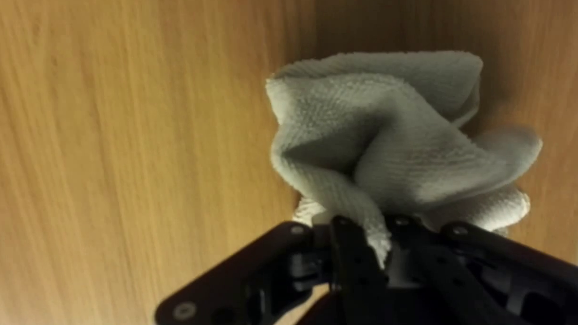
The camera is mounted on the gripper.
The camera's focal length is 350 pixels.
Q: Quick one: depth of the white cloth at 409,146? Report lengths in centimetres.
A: Approximately 13.1 centimetres.
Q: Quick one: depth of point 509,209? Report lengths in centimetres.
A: Approximately 14.1 centimetres.
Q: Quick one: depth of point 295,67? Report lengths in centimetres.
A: Approximately 14.2 centimetres.
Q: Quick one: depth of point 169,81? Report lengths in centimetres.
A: Approximately 16.3 centimetres.
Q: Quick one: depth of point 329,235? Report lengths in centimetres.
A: Approximately 12.4 centimetres.
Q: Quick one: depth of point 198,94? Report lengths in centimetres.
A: Approximately 16.5 centimetres.
